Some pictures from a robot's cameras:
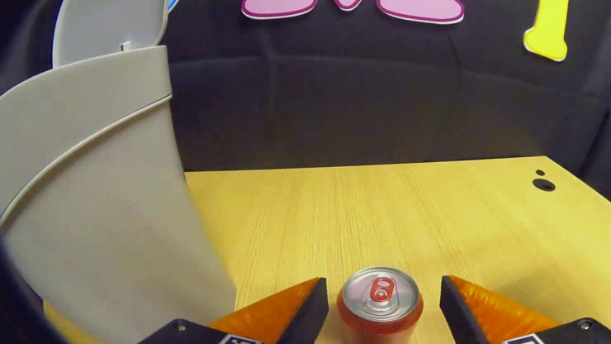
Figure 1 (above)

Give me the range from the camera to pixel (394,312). Approximately 5.4 in.
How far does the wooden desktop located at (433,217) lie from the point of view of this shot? Approximately 14.6 in.
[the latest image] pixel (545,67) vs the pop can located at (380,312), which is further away Pixel (545,67).
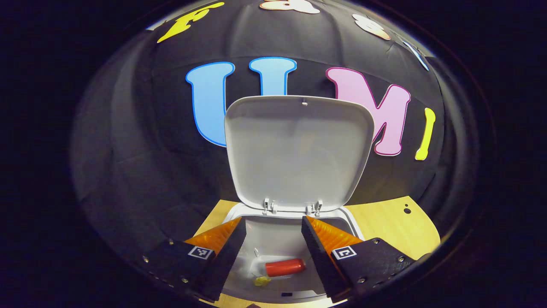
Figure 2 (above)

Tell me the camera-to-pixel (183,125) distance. Approximately 15.0 in.
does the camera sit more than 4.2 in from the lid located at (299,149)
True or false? True.
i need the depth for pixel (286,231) Approximately 9.7 in.
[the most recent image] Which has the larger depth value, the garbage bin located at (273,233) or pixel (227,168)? Pixel (227,168).
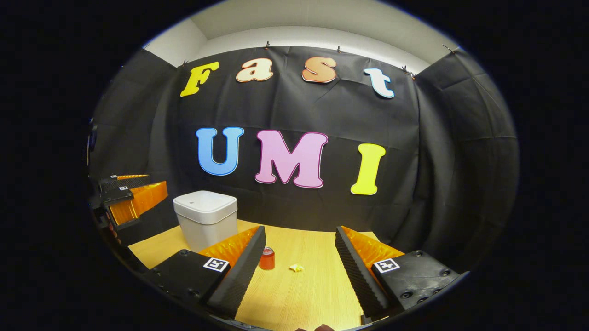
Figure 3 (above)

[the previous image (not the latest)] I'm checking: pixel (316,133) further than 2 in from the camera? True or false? True.
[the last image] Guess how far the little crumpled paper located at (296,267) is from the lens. Approximately 16.4 in.
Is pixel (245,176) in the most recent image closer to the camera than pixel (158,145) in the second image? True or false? False.
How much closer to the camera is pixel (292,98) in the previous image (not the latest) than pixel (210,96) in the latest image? 21.3 in.
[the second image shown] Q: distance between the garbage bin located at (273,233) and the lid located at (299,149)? Approximately 8.4 in.
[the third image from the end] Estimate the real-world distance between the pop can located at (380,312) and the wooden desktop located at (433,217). Approximately 10.9 in.
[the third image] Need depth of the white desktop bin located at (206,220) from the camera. Approximately 14.3 in.
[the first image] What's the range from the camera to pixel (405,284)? Approximately 6.0 in.
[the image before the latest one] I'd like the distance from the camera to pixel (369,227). Approximately 15.9 in.
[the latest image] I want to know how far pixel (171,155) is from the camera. Approximately 27.0 in.
